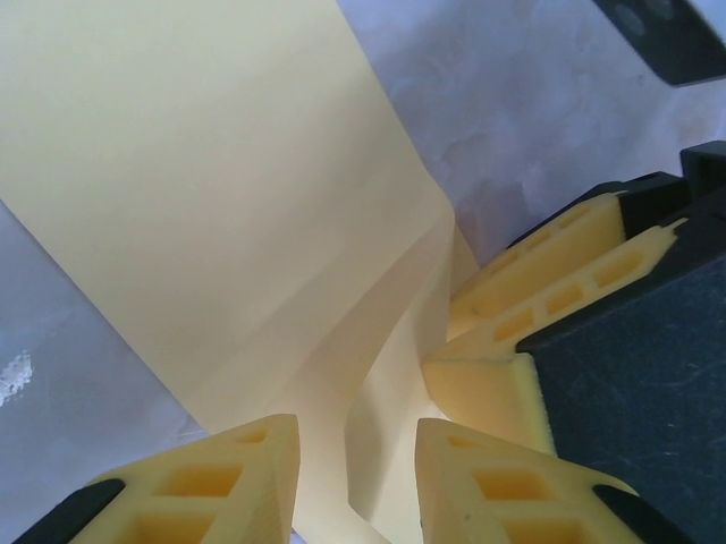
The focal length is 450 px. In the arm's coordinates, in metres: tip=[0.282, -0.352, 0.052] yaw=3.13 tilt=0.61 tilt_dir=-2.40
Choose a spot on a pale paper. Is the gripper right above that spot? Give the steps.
Pale paper: at (210, 161)
Spot straight below the gripper: (300, 389)
Offset right in the image ≈ -0.025 m
Offset up in the image ≈ 0.062 m
Image right, in the arm's axes = (cos(yaw), sin(yaw)) = (cos(3.13), sin(3.13)) = (-1.000, 0.012)
Image up, in the arm's axes = (-sin(yaw), cos(yaw)) = (-0.012, -1.000)
Move = offset right · image right + offset up · image up = -0.025 · (-1.000, 0.012) + 0.062 · (-0.012, -1.000) = (0.024, -0.062) m
Goal = tip + move = (0.282, -0.352) + (0.024, -0.062) = (0.306, -0.414) m
Distance to move = √(0.024² + (-0.062)²) = 0.066 m
Lined up (within 0.02 m)? 0.066 ≥ 0.02, so no
